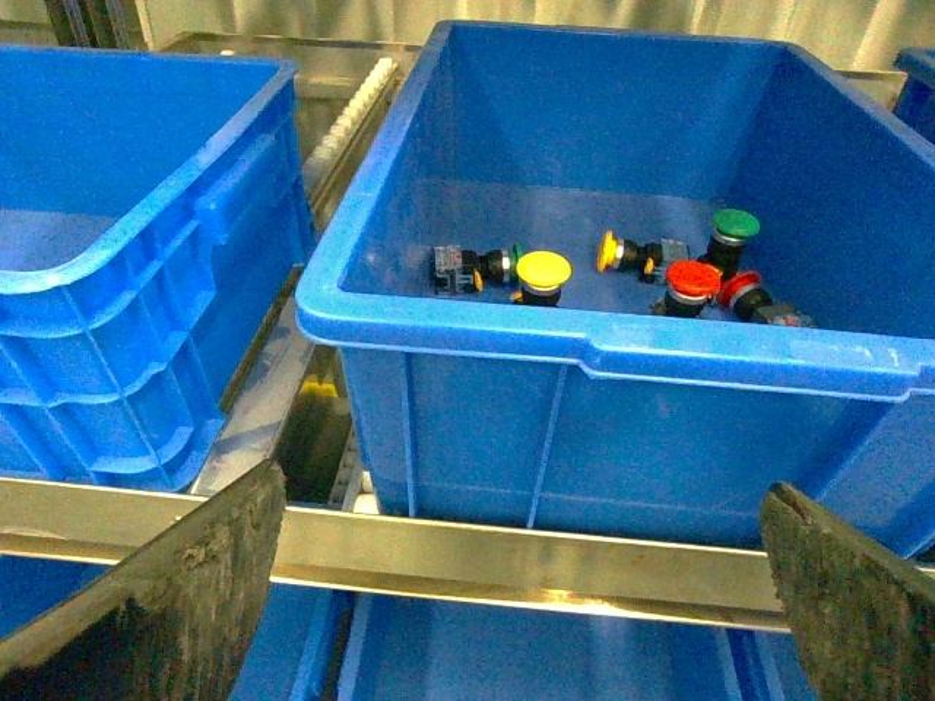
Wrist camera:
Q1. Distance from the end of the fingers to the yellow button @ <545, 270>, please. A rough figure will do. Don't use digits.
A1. Thirty-six centimetres

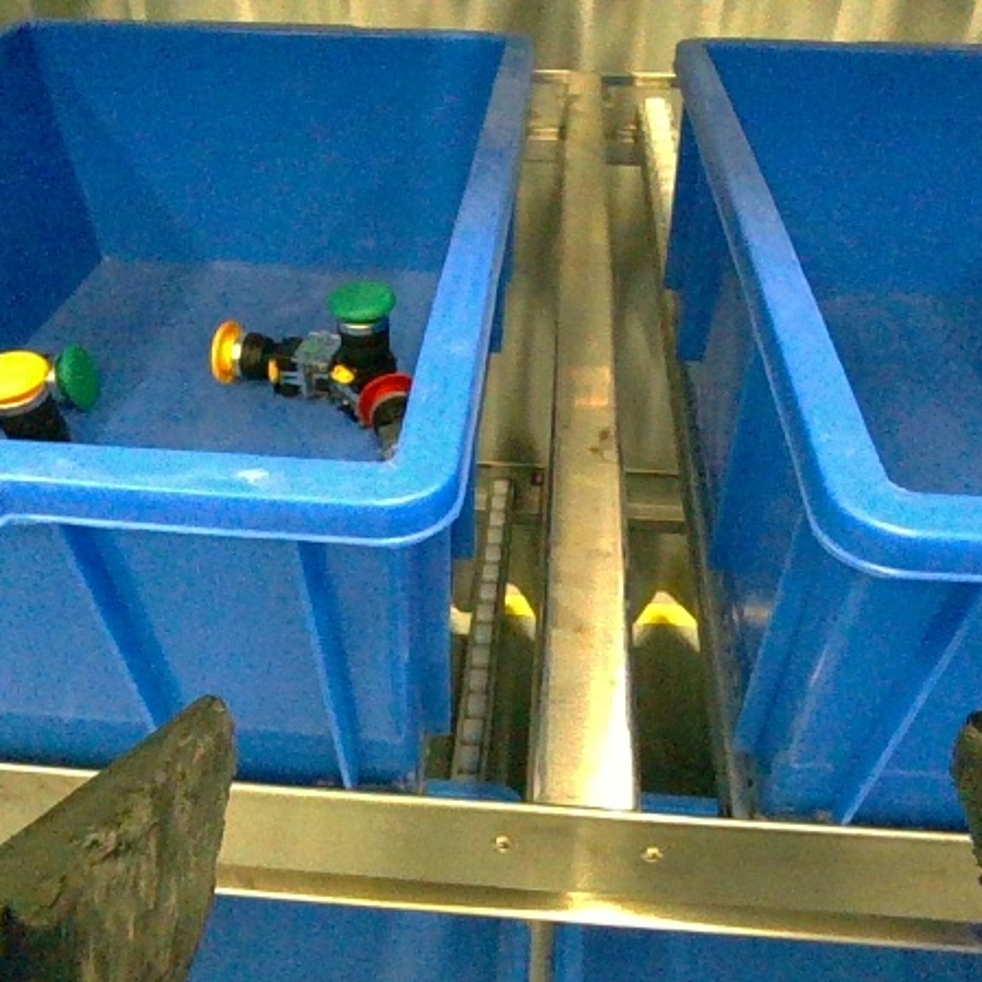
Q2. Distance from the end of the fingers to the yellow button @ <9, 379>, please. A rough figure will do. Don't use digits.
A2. Forty-five centimetres

